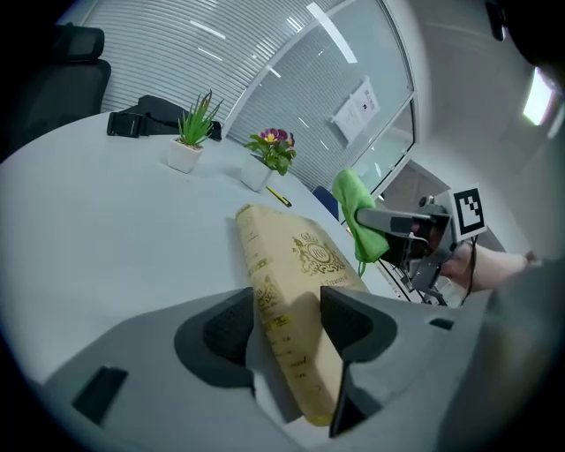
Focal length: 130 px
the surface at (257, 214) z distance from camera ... 15 centimetres
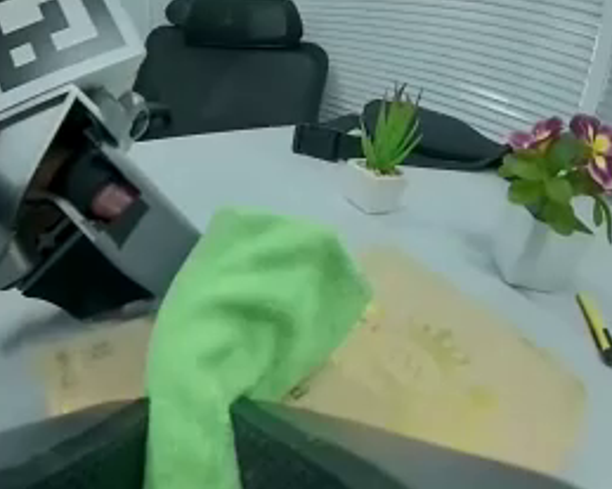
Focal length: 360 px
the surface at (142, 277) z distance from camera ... 12 centimetres
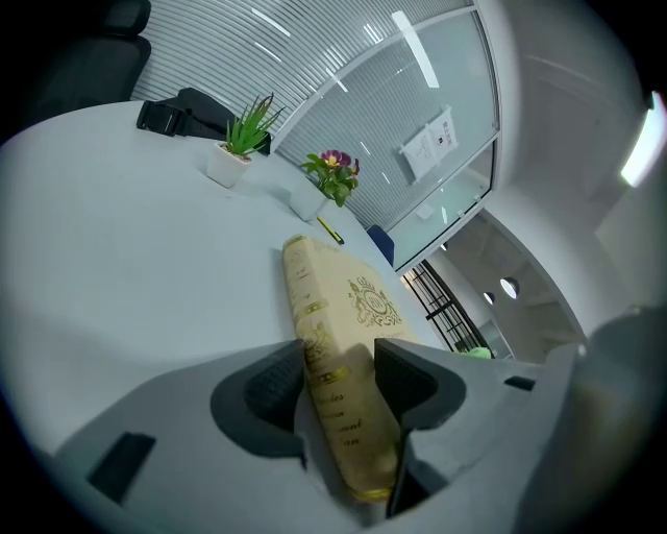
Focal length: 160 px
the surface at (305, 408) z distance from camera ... 8 centimetres
